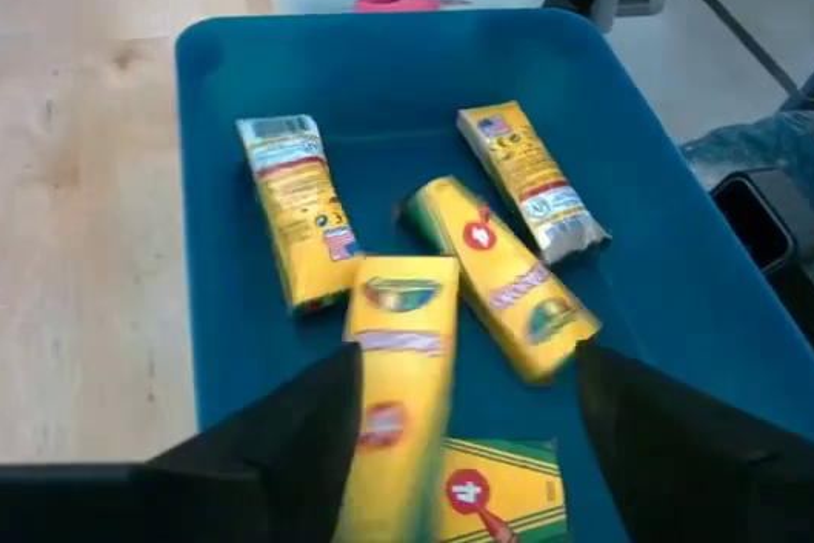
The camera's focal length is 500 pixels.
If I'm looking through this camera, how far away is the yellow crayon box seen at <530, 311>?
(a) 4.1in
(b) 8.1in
b
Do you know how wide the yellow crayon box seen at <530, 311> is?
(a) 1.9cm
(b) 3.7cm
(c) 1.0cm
b
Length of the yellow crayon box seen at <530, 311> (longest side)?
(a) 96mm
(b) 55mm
a
